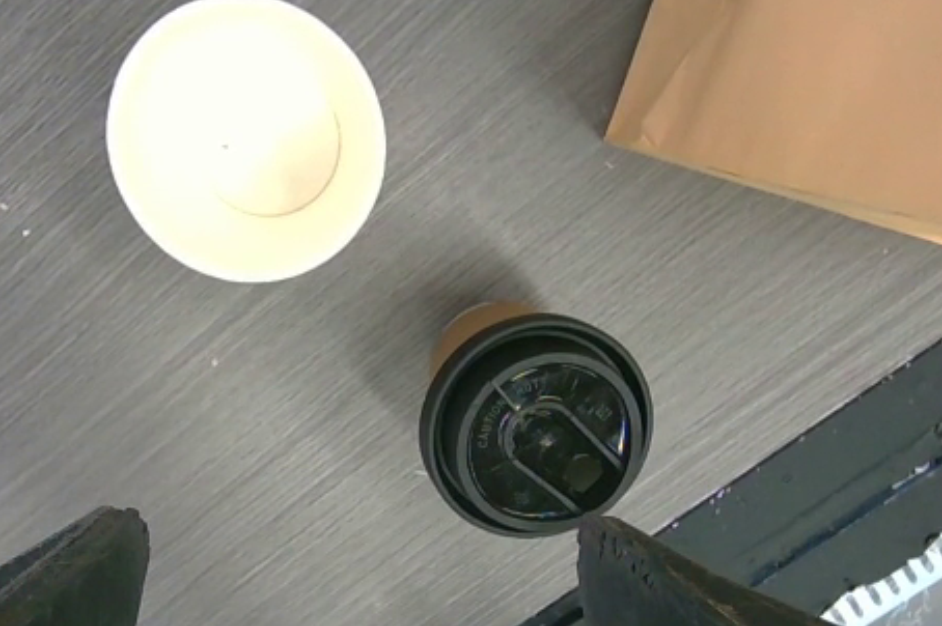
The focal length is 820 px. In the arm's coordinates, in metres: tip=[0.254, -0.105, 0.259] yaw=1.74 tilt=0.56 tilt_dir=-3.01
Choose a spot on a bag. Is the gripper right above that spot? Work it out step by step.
Bag: at (843, 67)
Where the gripper would land: (351, 297)
Offset right in the picture ≈ 0.123 m
Offset up in the picture ≈ 0.086 m
Picture right, in the arm's axes = (cos(yaw), sin(yaw)) = (cos(1.74), sin(1.74)) = (-0.168, 0.986)
Picture up, in the arm's axes = (-sin(yaw), cos(yaw)) = (-0.986, -0.168)
Move = offset right × picture right + offset up × picture up = 0.123 × (-0.168, 0.986) + 0.086 × (-0.986, -0.168) = (-0.105, 0.107) m
Target = tip + move = (0.254, -0.105) + (-0.105, 0.107) = (0.149, 0.002) m
Distance to move = √((-0.105)² + 0.107²) = 0.150 m
Lined up (within 0.02 m)? 0.150 ≥ 0.02, so no
